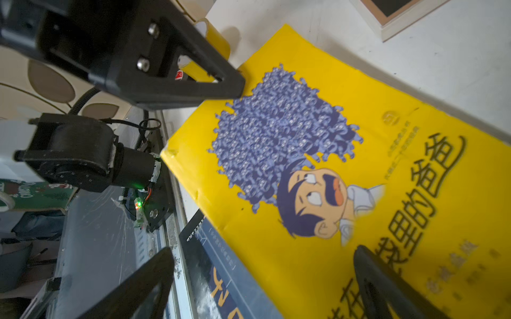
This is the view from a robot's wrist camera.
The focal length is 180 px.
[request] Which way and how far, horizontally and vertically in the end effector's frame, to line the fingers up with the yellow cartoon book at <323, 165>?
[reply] right 4.3 cm, then up 2.8 cm
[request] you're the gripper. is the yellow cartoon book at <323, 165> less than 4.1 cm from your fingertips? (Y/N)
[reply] N
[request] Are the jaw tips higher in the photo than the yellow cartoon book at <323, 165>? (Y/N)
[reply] N
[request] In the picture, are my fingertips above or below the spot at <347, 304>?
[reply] above
